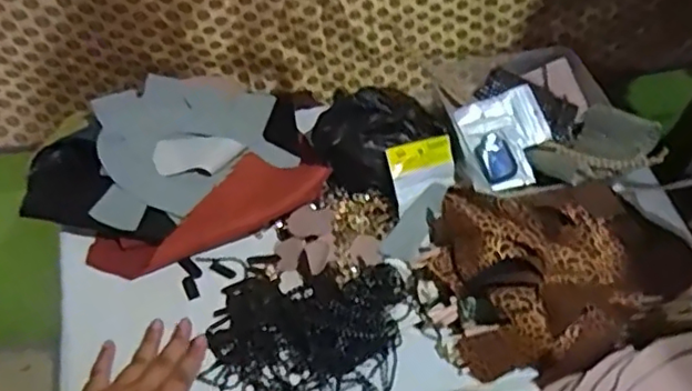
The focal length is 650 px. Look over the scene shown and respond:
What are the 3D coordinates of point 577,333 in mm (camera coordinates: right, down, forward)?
(219, 131, 616)

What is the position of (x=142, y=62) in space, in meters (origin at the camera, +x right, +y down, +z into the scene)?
(-0.257, -0.168, 0.823)

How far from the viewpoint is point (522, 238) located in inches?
25.54

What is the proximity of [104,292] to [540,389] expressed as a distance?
44.8cm

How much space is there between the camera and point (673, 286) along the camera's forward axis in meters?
0.67

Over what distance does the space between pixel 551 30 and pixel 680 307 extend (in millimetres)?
422

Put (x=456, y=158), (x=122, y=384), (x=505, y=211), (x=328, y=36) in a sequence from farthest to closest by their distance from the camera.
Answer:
(x=328, y=36) → (x=456, y=158) → (x=505, y=211) → (x=122, y=384)

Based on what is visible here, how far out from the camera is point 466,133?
0.75m

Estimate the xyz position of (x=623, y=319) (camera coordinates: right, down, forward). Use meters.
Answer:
(0.264, 0.117, 0.617)

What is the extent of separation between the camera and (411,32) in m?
0.86

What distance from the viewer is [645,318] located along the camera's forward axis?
26.06 inches

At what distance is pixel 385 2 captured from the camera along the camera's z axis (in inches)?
31.93

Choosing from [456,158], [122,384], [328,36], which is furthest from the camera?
[328,36]

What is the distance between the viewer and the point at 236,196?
2.352 ft

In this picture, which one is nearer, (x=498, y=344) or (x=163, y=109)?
(x=498, y=344)

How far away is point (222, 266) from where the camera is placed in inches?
27.19

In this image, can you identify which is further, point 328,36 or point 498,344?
point 328,36

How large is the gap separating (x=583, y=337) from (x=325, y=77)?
0.48m

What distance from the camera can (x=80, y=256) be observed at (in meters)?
0.68

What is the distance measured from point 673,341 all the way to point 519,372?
144 mm

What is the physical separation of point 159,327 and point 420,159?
0.32 meters

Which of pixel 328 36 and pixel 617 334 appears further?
pixel 328 36

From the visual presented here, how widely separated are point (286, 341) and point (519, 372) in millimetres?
233
